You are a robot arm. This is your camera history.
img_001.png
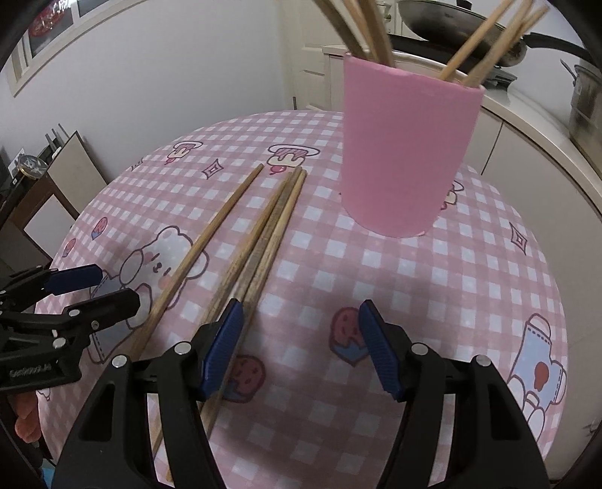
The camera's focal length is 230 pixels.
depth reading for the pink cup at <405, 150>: 9.8 cm
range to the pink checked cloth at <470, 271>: 12.9 cm
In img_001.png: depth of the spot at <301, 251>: 15.1 cm
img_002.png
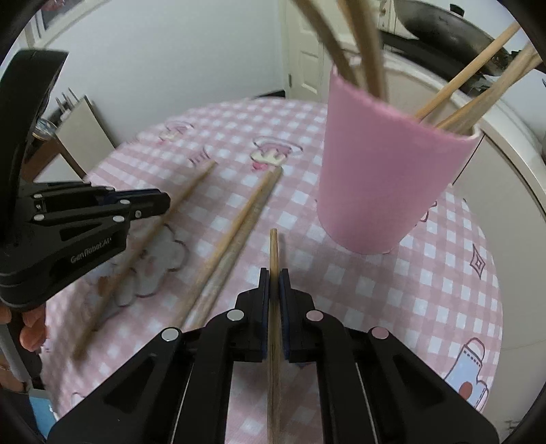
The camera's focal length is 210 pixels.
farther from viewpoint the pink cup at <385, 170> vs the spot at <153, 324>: The spot at <153, 324>
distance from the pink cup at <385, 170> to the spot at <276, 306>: 9.2 cm
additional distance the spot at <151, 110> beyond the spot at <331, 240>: 96.9 cm
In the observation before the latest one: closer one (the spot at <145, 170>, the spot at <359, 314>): The spot at <359, 314>
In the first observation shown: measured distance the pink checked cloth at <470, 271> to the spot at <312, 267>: 11.1 cm
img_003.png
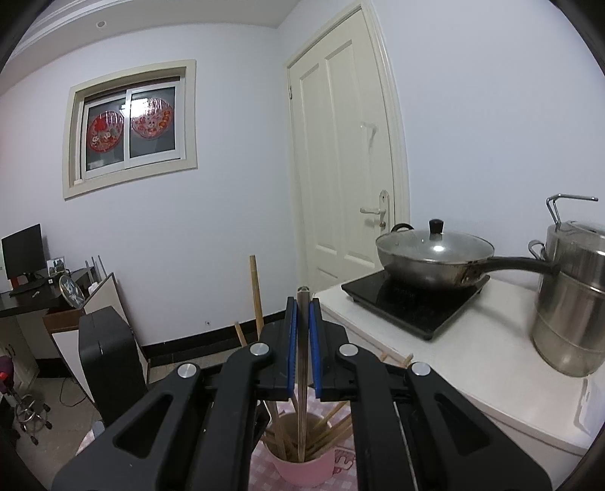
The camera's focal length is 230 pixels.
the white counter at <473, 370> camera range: 27.1 cm
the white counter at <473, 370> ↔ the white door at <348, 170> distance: 103.3 cm
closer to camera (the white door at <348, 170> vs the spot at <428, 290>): The spot at <428, 290>
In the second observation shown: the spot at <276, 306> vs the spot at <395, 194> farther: The spot at <276, 306>
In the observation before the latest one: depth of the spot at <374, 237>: 12.2 cm
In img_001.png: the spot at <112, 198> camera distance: 22.0 cm
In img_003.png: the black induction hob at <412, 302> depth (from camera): 45.9 cm
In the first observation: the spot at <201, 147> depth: 25.0 cm
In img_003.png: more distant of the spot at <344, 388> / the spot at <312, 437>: The spot at <312, 437>
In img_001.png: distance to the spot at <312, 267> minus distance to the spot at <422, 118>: 6.4 cm
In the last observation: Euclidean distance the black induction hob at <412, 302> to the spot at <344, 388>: 46.0 cm
